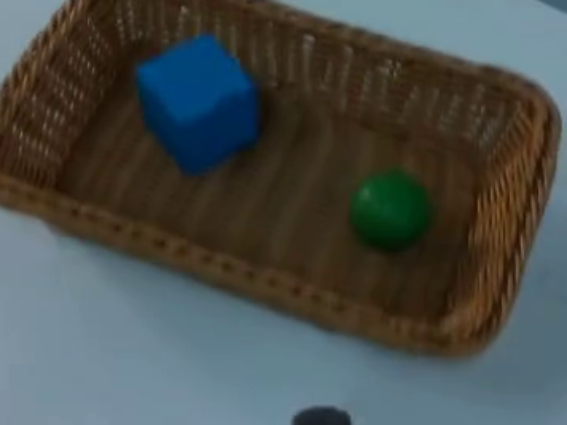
the green ball at pixel (391, 209) span across - 4 cm
physical length of the basket at pixel (359, 102) - 30 cm
line length the green ball at pixel (391, 209) to the basket at pixel (359, 102) - 10 cm
the basket at pixel (359, 102) depth (from camera) - 60 cm
